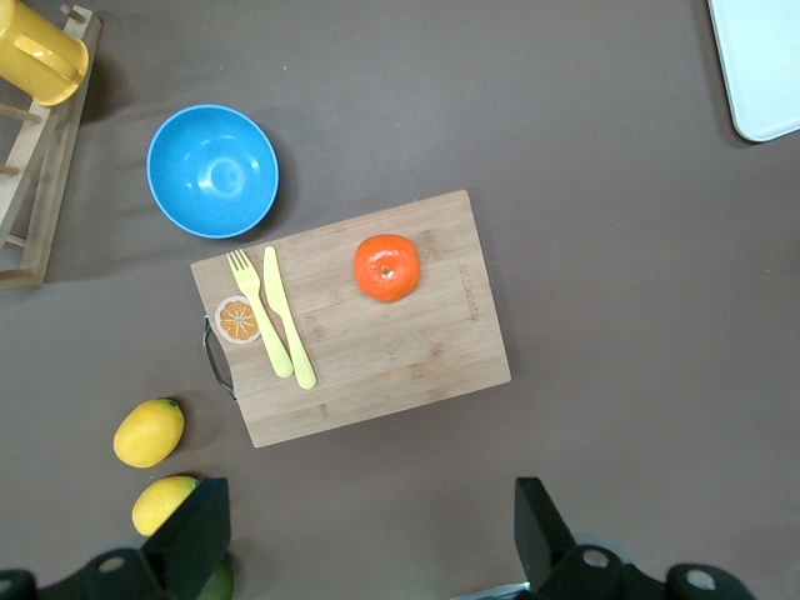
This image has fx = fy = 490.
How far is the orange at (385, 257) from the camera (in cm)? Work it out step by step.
True size ≈ 7.2 cm
Edges: (382, 234), (392, 300)
Size in the image = √((392 − 382)² + (300 − 234)²) = 67 px
Depth = focal length × true size / size in the image = 490 × 7.2 / 67 = 52.7 cm
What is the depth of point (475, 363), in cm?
58.3
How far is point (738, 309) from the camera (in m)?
0.597
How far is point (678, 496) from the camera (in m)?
0.639
